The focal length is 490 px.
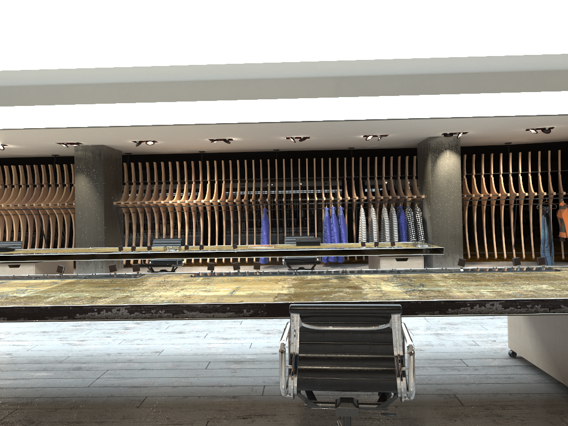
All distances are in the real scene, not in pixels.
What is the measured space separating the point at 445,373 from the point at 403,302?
139cm

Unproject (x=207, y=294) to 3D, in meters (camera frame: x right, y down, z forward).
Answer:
(-0.49, 0.57, 3.13)

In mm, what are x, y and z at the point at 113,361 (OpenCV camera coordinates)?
(-1460, 1347, 4211)

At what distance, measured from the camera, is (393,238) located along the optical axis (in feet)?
35.6

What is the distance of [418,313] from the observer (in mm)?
2722

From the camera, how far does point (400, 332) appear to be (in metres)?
2.10

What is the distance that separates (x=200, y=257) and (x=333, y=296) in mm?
3958

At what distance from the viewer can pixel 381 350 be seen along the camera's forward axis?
7.04 ft

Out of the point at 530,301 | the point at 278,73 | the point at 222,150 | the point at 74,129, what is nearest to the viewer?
the point at 530,301

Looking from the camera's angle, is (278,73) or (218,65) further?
(278,73)

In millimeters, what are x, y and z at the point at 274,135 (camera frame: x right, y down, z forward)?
(-194, -1375, 9808)

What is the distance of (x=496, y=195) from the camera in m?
10.9

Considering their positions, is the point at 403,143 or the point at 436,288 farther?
the point at 403,143

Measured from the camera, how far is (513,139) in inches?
436

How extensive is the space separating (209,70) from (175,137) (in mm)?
4768

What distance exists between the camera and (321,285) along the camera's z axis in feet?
11.2

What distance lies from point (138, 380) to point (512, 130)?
8.73 metres

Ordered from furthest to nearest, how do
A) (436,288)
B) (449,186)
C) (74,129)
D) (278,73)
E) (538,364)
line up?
(449,186)
(74,129)
(278,73)
(538,364)
(436,288)

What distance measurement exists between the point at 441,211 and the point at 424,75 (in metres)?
5.37

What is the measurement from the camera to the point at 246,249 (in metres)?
6.63

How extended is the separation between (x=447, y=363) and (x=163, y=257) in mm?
4037

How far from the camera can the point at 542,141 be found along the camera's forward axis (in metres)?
11.5

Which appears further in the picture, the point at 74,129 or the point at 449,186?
the point at 449,186
